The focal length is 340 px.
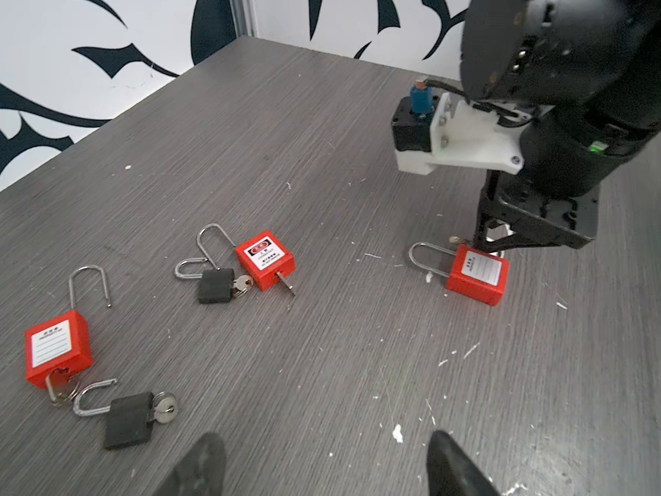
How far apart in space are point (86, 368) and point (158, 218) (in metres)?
0.16

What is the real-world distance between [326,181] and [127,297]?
24.2cm

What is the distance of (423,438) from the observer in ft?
0.80

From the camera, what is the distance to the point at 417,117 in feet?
0.82

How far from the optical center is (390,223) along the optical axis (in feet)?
1.23

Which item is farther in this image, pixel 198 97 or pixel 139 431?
pixel 198 97

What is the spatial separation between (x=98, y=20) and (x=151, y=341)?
45.9 cm

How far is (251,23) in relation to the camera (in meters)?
0.72

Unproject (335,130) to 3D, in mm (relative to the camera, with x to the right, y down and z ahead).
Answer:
(7, -155, 488)

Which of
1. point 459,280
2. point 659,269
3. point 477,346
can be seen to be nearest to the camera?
point 477,346

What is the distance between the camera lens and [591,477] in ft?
0.76

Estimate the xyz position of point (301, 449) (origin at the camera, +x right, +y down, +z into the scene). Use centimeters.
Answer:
(-2.0, 13.3, 23.9)

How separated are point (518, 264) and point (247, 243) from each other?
0.864ft

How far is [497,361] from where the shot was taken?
0.28m

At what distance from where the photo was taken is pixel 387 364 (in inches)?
10.93

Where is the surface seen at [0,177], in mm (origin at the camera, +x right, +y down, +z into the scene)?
(-424, -84, 430)

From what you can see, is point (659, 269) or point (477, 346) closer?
point (477, 346)

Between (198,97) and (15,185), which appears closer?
(15,185)

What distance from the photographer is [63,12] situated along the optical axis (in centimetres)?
44.5

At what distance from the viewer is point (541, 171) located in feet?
0.74

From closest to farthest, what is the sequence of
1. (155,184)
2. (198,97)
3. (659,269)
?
(659,269), (155,184), (198,97)

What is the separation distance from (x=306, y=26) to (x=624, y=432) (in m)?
0.74

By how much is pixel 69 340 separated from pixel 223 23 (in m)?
0.65
